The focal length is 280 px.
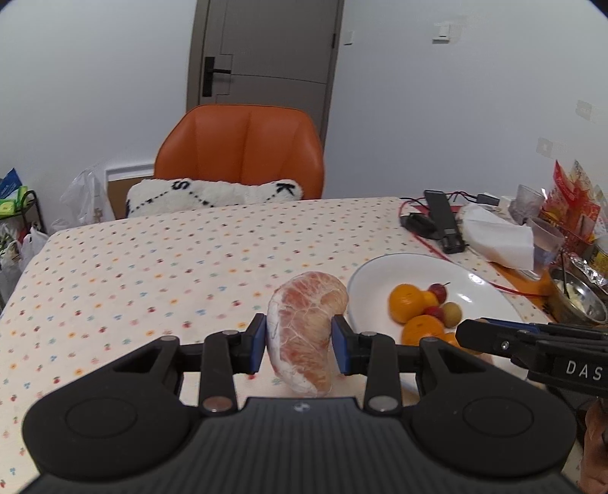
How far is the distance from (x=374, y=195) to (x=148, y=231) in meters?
1.230

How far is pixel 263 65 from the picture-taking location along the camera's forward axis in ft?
4.398

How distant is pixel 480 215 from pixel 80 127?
5.818 ft

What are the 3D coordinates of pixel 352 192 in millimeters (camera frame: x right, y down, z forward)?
(289, -354, 1574)

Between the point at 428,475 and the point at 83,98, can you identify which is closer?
the point at 428,475

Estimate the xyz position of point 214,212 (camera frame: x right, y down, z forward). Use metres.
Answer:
(-0.142, -0.068, 0.444)

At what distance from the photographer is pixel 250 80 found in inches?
53.69

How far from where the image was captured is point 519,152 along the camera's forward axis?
0.669 meters

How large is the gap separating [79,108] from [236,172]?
1175 mm

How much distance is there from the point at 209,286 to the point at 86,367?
0.518ft

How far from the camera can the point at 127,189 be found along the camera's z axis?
1.323 m

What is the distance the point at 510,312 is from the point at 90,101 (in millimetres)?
1809

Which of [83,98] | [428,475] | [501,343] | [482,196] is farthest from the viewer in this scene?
[83,98]

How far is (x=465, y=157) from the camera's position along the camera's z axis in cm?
87.8

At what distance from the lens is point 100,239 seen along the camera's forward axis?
342 millimetres

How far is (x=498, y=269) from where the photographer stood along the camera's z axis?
0.402 meters

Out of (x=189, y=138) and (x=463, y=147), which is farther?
(x=463, y=147)

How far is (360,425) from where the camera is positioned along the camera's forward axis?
52 mm

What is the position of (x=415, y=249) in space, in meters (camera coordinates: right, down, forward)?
(0.176, -0.007, 0.415)

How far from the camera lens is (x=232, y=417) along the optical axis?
0.054 metres

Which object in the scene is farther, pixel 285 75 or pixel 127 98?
pixel 285 75

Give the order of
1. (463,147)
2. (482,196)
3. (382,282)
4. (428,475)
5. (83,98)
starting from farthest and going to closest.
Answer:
1. (83,98)
2. (463,147)
3. (482,196)
4. (382,282)
5. (428,475)

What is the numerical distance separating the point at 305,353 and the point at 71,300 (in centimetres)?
27.5
